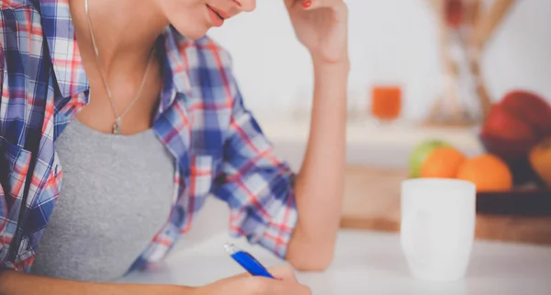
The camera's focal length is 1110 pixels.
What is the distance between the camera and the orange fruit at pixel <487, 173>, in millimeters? 1495 millimeters
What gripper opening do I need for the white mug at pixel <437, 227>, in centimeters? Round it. 8 centimeters
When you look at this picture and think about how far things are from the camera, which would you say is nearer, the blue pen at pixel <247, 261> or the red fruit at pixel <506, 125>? the blue pen
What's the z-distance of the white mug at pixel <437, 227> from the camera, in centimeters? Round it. 124 centimeters
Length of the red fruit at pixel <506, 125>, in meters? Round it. 0.08 meters
